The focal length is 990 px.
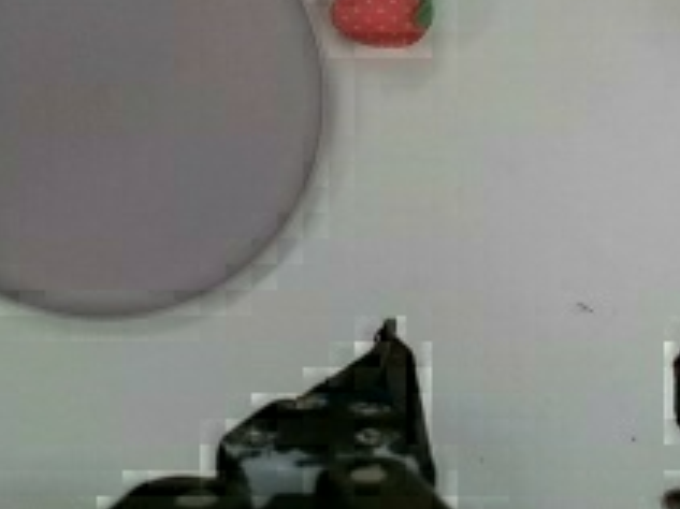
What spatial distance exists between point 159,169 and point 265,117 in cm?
6.0

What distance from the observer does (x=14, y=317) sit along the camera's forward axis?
1.716 feet

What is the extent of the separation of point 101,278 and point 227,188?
79mm

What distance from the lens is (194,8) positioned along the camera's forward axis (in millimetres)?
507

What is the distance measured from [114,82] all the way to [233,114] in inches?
2.47

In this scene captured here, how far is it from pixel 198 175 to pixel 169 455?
145 millimetres

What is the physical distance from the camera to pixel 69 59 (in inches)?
20.00

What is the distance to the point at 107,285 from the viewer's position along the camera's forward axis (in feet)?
1.687

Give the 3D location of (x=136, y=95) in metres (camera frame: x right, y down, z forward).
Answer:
(-0.104, -0.082, 0.509)

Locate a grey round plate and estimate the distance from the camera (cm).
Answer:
(91, 82), 50.9 cm

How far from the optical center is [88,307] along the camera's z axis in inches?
20.29

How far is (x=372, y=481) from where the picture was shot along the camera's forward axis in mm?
111

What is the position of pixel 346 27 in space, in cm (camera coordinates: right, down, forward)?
(0.3, -11.7, 50.7)

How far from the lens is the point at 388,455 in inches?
4.72

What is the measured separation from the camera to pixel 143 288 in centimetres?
51.4
